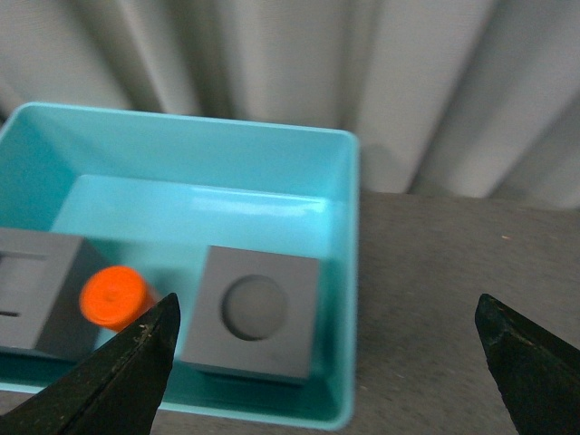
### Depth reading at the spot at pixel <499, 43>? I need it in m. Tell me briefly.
About 0.28 m from the camera.

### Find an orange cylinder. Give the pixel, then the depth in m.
<113, 295>, 0.27 m

